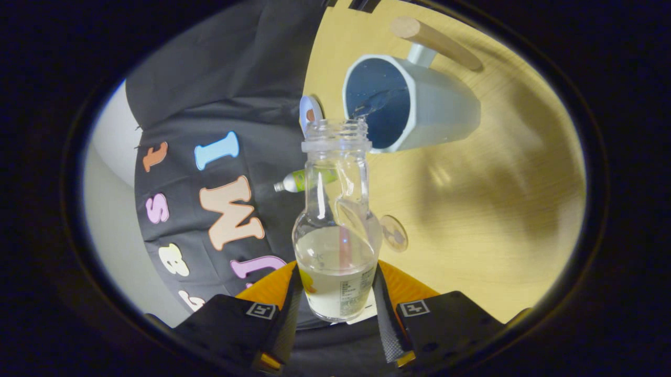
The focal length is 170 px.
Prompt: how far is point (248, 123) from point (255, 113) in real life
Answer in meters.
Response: around 0.085 m

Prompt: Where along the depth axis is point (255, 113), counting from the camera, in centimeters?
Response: around 80.9 cm

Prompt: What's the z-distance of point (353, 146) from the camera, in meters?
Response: around 0.088 m

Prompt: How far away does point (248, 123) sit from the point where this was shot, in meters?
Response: around 0.796 m

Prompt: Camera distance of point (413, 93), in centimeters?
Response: around 8.1 cm

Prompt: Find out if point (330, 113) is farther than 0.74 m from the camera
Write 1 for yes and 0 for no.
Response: 0

